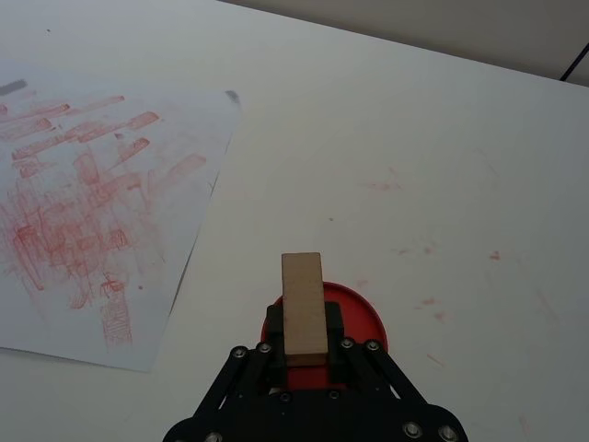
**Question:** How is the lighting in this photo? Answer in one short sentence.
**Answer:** The lighting is rather dim and muted.

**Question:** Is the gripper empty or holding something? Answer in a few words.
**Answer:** Holding a wooden block

**Question:** i need the depth for the spot at 187,187
**Answer:** From the viewpoint of this photo, the spot at 187,187 is 25.0 cm away.

**Question:** Compute the depth of the spot at 369,233 in camera coordinates.
**Answer:** Along the camera's viewing axis, the spot at 369,233 is 24.8 cm out.

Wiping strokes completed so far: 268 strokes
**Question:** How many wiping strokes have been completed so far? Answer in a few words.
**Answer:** 268 strokes

**Question:** I'd like the distance from the camera to the white desk at pixel 414,138.
**Answer:** The distance between the camera and the white desk at pixel 414,138 comes out to 27.6 cm.

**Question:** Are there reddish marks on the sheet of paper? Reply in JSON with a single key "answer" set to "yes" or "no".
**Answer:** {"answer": "yes"}

